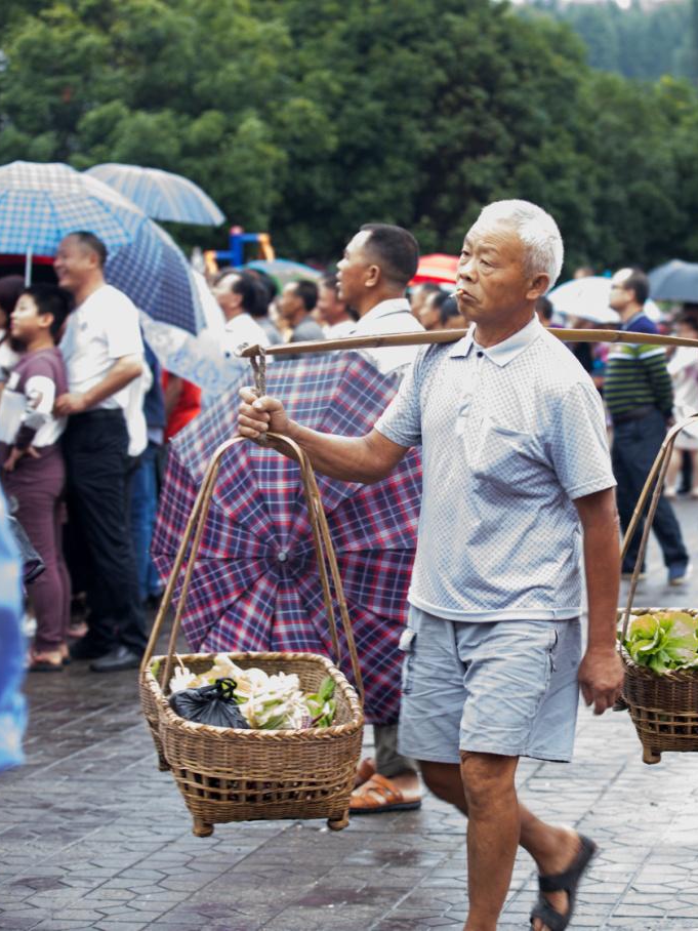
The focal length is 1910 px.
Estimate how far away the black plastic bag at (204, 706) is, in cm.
462.9
